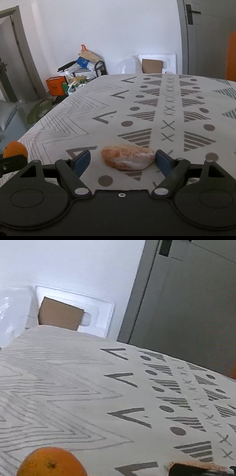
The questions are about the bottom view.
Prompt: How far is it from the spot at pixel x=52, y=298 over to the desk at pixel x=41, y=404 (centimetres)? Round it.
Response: Just about 146 cm.

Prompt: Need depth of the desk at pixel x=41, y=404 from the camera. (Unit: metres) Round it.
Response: Close to 0.28 m.

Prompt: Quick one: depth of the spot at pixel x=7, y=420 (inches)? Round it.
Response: About 10 in.

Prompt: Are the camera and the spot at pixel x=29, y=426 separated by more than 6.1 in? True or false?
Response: true

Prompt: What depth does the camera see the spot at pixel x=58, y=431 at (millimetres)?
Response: The spot at pixel x=58, y=431 sits about 250 mm away.

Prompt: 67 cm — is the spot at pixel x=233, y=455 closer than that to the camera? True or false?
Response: true

